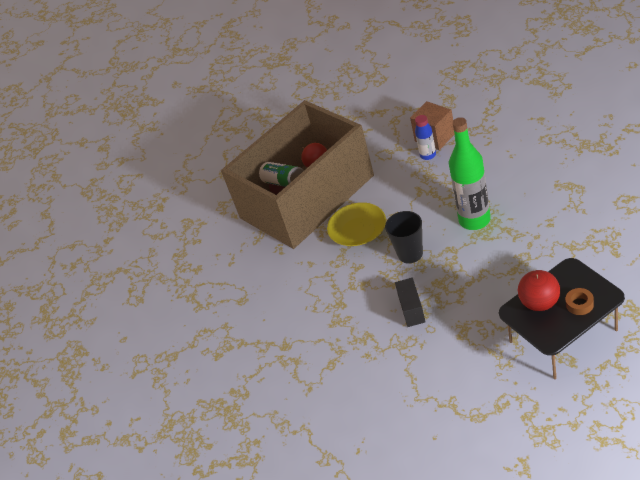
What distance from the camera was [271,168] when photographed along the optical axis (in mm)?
2367

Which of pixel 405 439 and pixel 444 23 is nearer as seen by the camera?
pixel 405 439

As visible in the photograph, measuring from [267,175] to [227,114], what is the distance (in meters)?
0.478

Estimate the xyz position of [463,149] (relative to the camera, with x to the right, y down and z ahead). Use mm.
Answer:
(314, -198, 2111)

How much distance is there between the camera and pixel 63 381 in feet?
7.308

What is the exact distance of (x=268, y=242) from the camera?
7.837 ft

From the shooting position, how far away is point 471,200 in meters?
2.193

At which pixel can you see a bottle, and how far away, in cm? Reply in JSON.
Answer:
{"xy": [468, 180], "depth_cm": 214.9}

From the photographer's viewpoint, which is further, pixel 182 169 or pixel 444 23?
pixel 444 23

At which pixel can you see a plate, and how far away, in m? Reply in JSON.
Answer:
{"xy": [356, 224], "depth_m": 2.357}

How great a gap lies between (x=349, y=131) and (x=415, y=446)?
80.9 cm

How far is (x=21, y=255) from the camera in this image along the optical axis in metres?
2.563

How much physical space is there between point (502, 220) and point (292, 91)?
82.5 centimetres

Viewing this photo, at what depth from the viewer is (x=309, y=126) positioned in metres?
2.505

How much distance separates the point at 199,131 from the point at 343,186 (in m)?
0.571

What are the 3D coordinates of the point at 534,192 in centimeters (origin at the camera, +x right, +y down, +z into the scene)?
(51.2, -11.3, 230.3)

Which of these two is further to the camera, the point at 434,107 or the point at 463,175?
the point at 434,107

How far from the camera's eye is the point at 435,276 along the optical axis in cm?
219.3

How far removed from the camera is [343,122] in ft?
7.804
